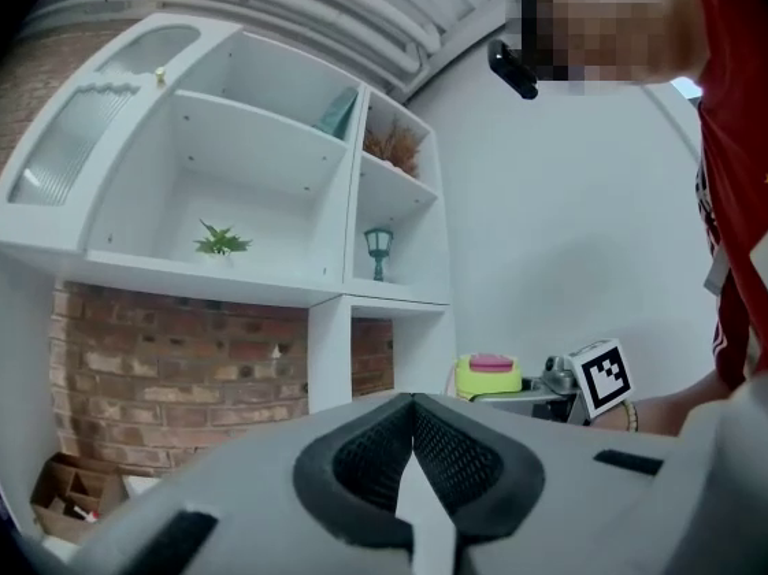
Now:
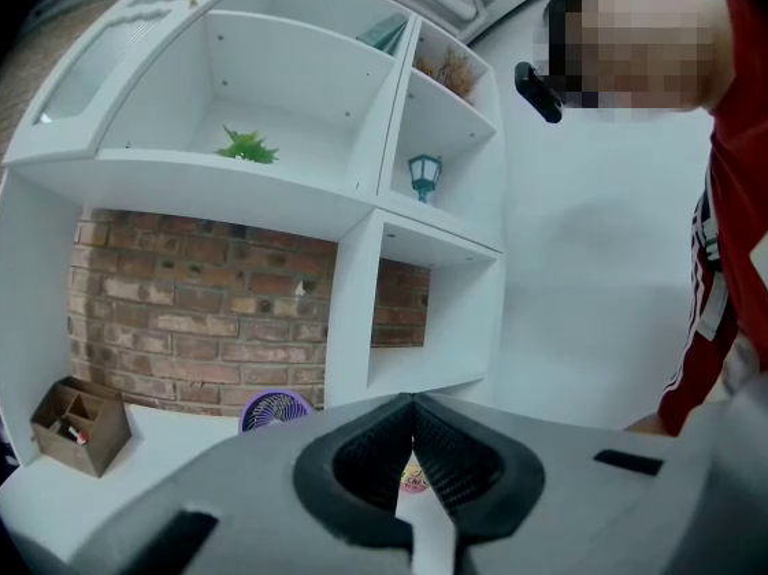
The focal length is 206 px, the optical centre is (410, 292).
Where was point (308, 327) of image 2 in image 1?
[287, 387]
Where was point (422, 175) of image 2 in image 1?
[377, 246]
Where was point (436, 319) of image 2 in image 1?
[402, 364]
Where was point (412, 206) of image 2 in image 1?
[373, 285]
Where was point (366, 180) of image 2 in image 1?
[331, 266]
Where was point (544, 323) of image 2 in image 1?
[495, 353]
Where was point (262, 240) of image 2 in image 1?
[236, 310]
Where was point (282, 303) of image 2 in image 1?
[262, 367]
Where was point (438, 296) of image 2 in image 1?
[402, 343]
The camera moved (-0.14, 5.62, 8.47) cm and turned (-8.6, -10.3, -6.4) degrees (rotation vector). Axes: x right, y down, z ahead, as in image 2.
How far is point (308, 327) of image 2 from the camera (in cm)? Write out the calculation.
In image 1: (287, 387)
Lens distortion: too large to triangulate
Depth ≈ 50.7 cm
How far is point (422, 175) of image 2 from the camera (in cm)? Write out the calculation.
In image 1: (377, 246)
Lens distortion: too large to triangulate
Depth ≈ 41.2 cm
